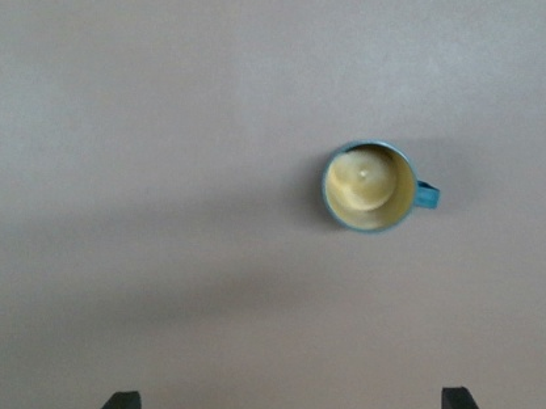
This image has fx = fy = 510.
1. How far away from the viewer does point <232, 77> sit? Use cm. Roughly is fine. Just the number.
54
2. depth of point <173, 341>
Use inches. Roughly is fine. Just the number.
23
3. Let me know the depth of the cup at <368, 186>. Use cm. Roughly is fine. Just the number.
54
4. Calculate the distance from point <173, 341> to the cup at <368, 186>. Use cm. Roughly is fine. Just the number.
28
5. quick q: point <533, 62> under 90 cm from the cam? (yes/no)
Yes.
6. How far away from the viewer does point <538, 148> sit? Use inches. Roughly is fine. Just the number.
20
